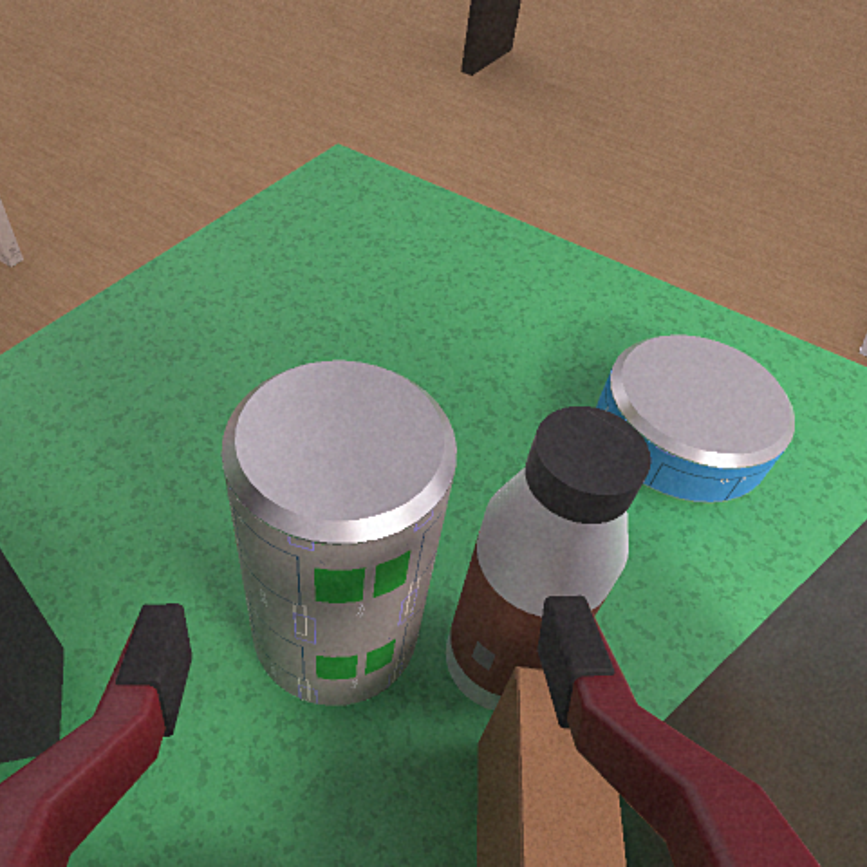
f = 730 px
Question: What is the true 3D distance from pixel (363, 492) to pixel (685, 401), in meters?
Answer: 0.211m.

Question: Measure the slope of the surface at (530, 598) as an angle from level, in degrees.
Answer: 90°.

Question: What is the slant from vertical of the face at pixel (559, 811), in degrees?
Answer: 90°.

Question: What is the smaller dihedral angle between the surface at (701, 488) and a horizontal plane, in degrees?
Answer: 90°.

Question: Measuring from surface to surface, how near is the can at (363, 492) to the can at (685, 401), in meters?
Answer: 0.125m.

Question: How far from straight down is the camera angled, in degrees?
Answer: 41°.

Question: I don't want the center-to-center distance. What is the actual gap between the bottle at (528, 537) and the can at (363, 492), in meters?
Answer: 0.012m.

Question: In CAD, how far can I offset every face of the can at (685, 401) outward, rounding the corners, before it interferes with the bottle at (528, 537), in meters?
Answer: 0.092m.

